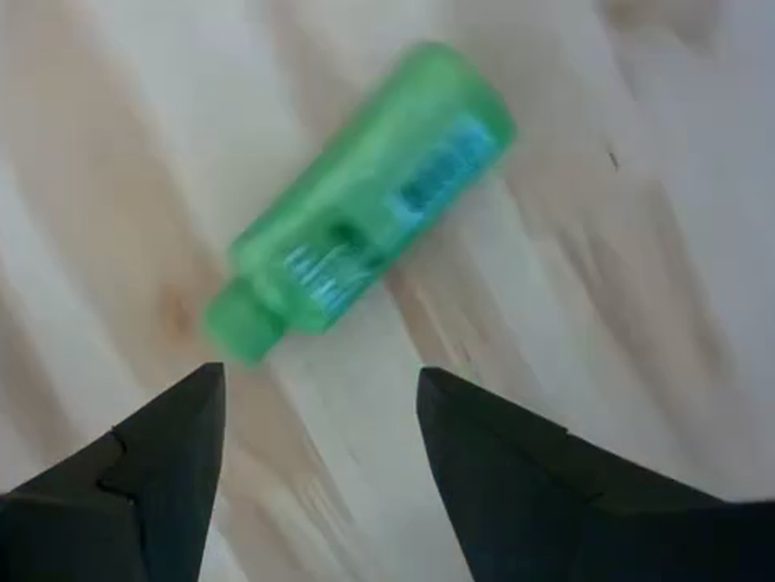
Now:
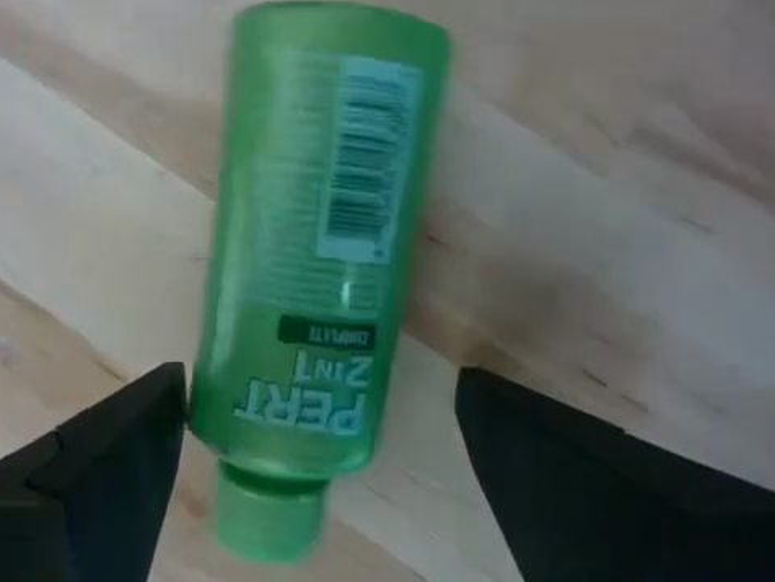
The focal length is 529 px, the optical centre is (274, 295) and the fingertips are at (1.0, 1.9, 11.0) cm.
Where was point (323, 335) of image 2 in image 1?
[359, 245]
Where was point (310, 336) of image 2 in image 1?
[353, 241]
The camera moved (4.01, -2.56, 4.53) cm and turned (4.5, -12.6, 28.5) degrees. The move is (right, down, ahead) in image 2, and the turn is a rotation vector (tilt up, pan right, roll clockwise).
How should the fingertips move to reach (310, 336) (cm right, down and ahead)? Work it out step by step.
Same point in image 1: (353, 241)
Lens distortion: small
Without the rotation = (353, 241) rotated by (-4.5, 12.6, -28.5) degrees = (444, 218)
Parallax in x = 444 - 310 = 134 px
Pixels from centre = 444 - 274 = 170 px
Depth = (focal length · move right - pixels from centre · move ahead) / parallax = (529 · 4.01 - 170 · 4.53) / 134 = (2121.29 - 770.1) / 134 = 1351.19 / 134 = 10.1 cm
Right of the camera = (x - centre x) · depth / focal length = (310 - 274) · 10.1 / 529 = 0.7 cm
Down from the camera = (y - centre y) · depth / focal length = (336 - 295) · 10.1 / 529 = 0.8 cm
From the fingertips = (right, down, depth) - fingertips = (0.7, 0.8, 10.1) - (1.0, 1.9, 11.0) = (-0.3, -1.1, -0.9) cm
Between the fingers? maybe
